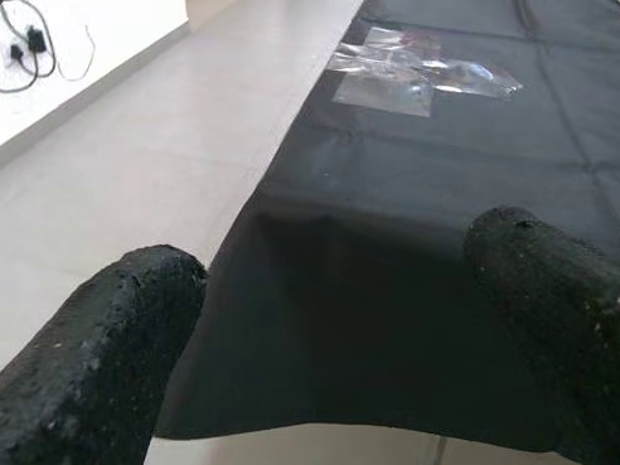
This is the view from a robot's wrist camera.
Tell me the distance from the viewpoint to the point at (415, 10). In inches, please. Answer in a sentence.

The distance between the lens and the point at (415, 10) is 17.6 inches.

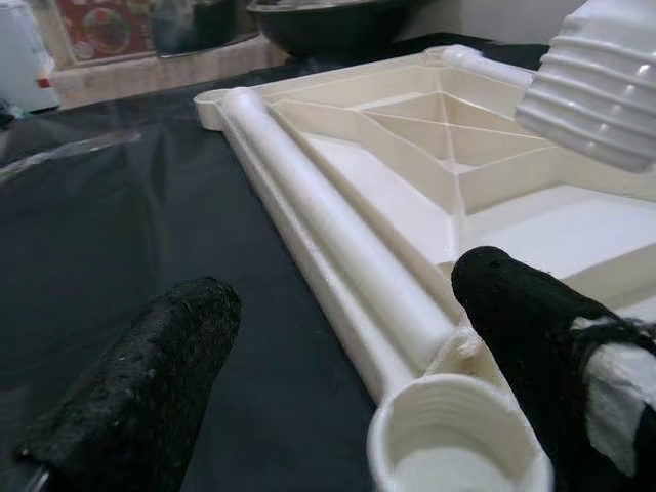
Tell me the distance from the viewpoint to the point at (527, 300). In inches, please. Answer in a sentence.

The distance between the lens and the point at (527, 300) is 3.1 inches.

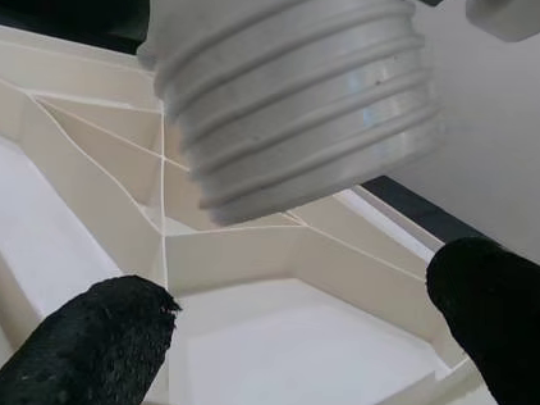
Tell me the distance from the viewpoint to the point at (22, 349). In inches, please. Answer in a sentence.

The distance between the lens and the point at (22, 349) is 2.8 inches.

